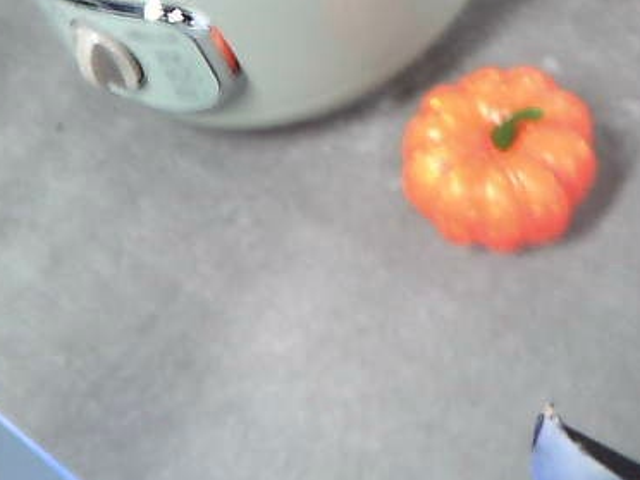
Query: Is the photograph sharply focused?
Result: No, the photograph appears somewhat soft and blurry.
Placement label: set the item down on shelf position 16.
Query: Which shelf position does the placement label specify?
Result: The label specifies shelf position 16.
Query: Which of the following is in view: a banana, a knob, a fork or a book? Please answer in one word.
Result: Knob
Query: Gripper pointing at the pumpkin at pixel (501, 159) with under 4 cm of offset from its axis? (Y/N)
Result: N
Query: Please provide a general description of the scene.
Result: A shiny orange pumpkin with a green stem rests on a mottled grey surface. Part of a pale, rounded appliance with a control knob is visible at the upper left. Bluish objects, which may be parts of a gripper, intrude at the two lower corners.
